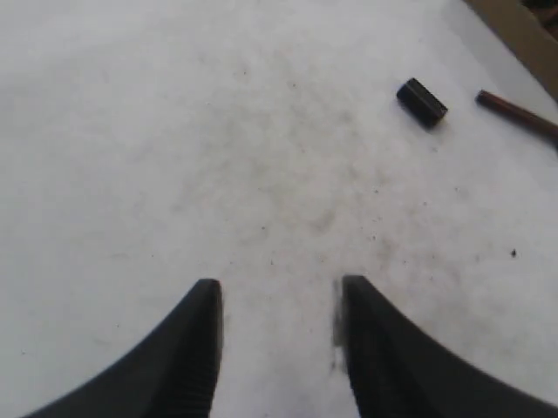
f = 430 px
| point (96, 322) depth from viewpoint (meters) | 0.26 |
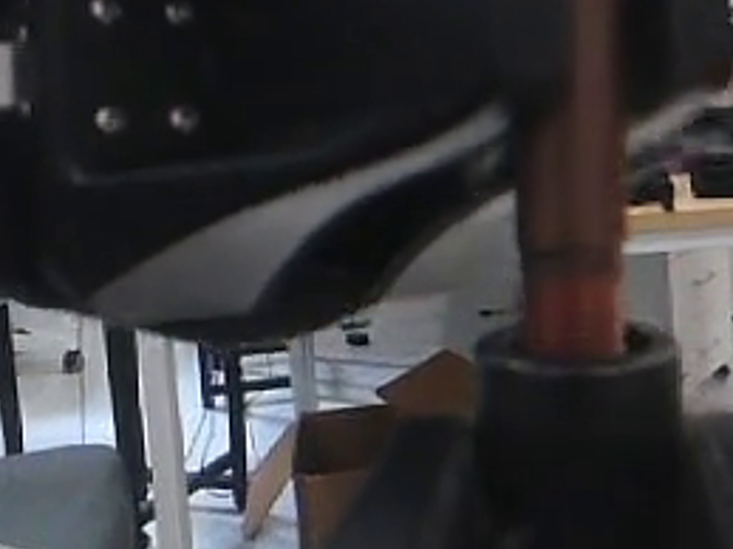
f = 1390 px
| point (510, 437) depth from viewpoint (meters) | 0.11 |
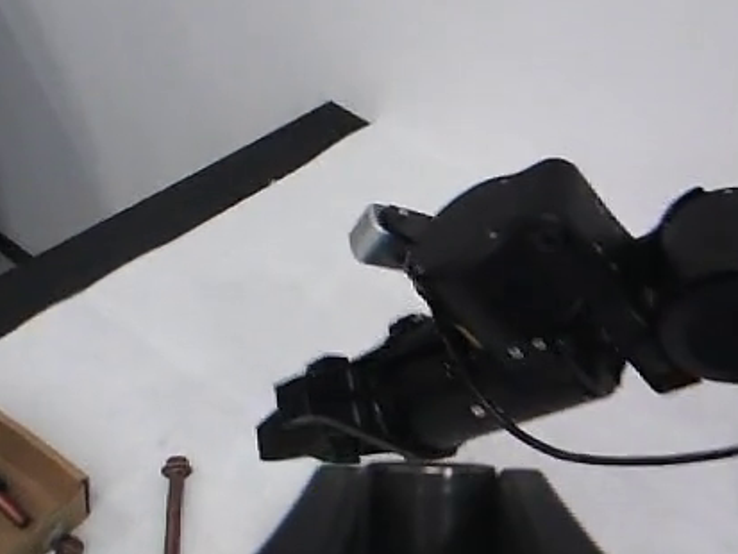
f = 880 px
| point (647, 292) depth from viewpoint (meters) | 0.35 |
